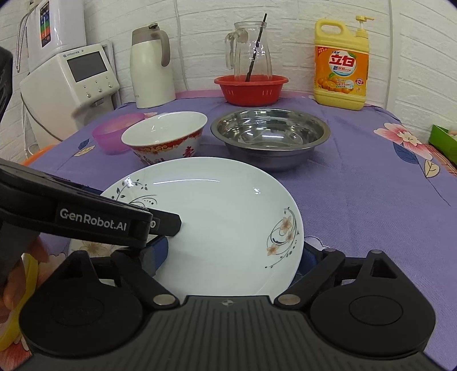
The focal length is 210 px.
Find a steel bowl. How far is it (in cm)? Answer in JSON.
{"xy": [271, 134], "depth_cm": 28.0}
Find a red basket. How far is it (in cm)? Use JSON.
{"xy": [251, 88], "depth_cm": 43.3}
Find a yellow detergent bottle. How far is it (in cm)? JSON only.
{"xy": [340, 66], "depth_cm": 40.4}
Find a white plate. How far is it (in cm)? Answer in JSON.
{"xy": [223, 217], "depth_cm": 16.0}
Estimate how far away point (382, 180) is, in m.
0.212
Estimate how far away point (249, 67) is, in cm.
45.2
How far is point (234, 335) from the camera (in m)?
0.043
